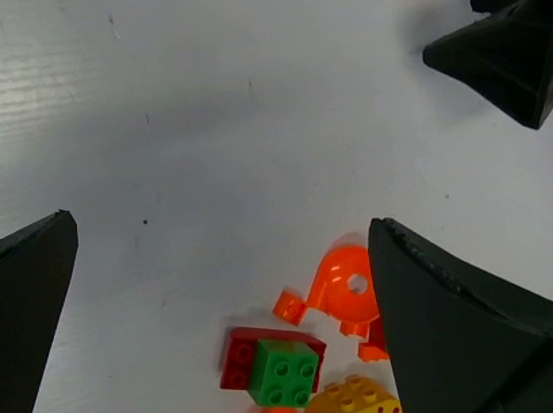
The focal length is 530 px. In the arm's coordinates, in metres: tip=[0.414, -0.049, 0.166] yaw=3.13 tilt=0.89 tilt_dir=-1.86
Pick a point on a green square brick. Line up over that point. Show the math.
Green square brick: pixel (284, 367)
Where the gripper would land: (142, 184)
Gap right in the image ≈ 0.073 m
Gap up in the image ≈ -0.101 m
Image right, in the arm's axes = (cos(yaw), sin(yaw)) = (cos(3.13), sin(3.13)) = (-1.000, 0.012)
Image up, in the arm's axes = (-sin(yaw), cos(yaw)) = (-0.012, -1.000)
Move = gap right × image right + gap up × image up = 0.073 × (-1.000, 0.012) + (-0.101) × (-0.012, -1.000) = (-0.072, 0.102) m
Target = tip + move = (0.414, -0.049) + (-0.072, 0.102) = (0.342, 0.053) m
Distance to move = √((-0.072)² + 0.102²) = 0.125 m
Lined up to begin with (within 0.02 m)? 0.125 ≥ 0.02, so no
